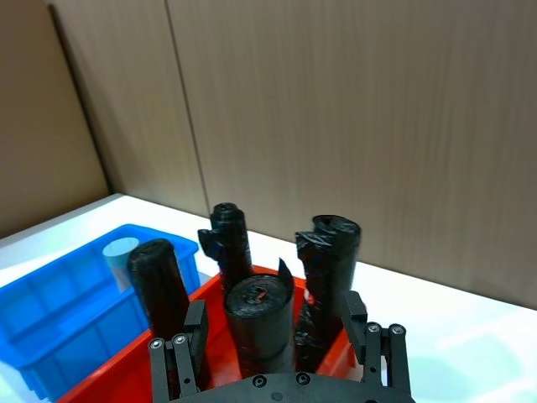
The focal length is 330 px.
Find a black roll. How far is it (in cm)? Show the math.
Position in the image: (258, 306)
Opposite edges: (227, 323), (292, 315)
Apparent span = sqrt((292 - 227)^2 + (323 - 315)^2) = 65 px
True span ≈ 4.2 cm
Distance from the camera = focal length * true span / apparent span = 330 * 4.2 / 65 = 21.3 cm
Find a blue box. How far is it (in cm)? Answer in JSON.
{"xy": [68, 318], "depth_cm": 45.9}
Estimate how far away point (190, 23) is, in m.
0.542
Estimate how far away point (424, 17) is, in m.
0.344
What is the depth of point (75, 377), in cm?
34.9
